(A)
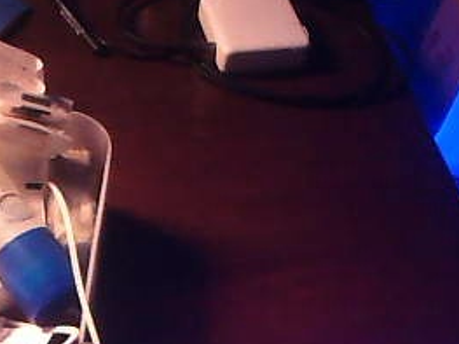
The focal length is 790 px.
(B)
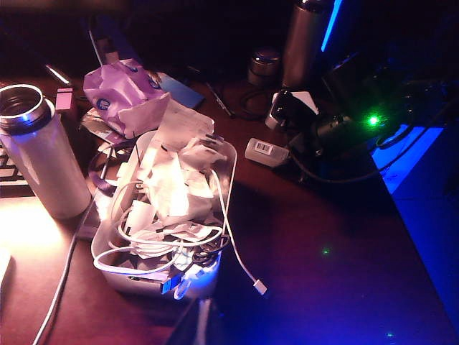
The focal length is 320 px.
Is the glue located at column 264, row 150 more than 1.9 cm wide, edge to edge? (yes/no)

yes

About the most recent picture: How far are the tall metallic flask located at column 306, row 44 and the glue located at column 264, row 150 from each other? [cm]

24.1 cm

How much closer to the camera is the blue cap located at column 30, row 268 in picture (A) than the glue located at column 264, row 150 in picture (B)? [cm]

14.3 cm

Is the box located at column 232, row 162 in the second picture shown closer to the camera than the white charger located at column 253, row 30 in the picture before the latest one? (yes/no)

yes

